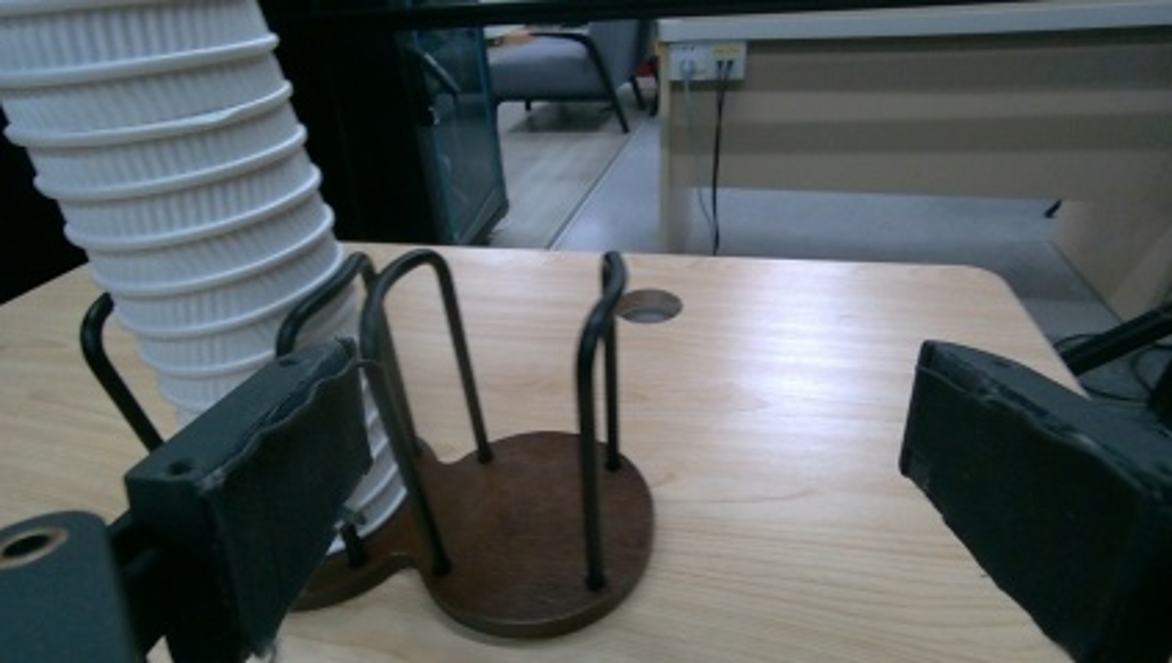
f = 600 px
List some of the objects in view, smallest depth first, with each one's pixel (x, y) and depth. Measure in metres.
1. white paper cup: [169, 62], 0.160 m
2. white paper cup: [153, 98], 0.162 m
3. white paper cup: [111, 161], 0.165 m
4. white paper cup: [216, 208], 0.181 m
5. white paper cup: [258, 106], 0.182 m
6. white paper cup: [172, 313], 0.190 m
7. white paper cup: [255, 247], 0.192 m
8. white paper cup: [294, 145], 0.198 m
9. white paper cup: [205, 374], 0.201 m
10. white paper cup: [186, 393], 0.210 m
11. white paper cup: [341, 319], 0.225 m
12. brown wooden cup holder: [532, 534], 0.258 m
13. white power outlet: [686, 59], 1.382 m
14. gray armchair: [601, 59], 3.139 m

